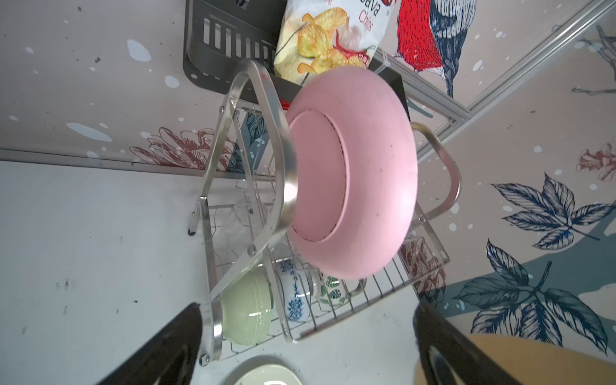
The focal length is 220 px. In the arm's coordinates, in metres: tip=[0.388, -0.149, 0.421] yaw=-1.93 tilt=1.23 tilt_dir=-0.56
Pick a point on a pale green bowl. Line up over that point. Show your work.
Pale green bowl: pixel (244, 298)
Where the gripper would land: (180, 370)
Gap right in the image: about 0.047 m
Gap up in the image: about 0.073 m
Image right, in the arm's axes = (cos(yaw), sin(yaw)) = (cos(-1.93), sin(-1.93)) = (-0.352, -0.936)
Image up, in the arm's axes = (-sin(yaw), cos(yaw)) = (0.936, -0.352)
Move = gap right * image right + gap up * image up = 0.047 * (-0.352, -0.936) + 0.073 * (0.936, -0.352) = (0.052, -0.070) m
Target = tip + move = (0.388, -0.149) + (0.052, -0.070) = (0.440, -0.219) m
Distance to move = sqrt(0.052^2 + (-0.070)^2) = 0.087 m
Already lined up (within 0.02 m)? 0.087 >= 0.02, so no
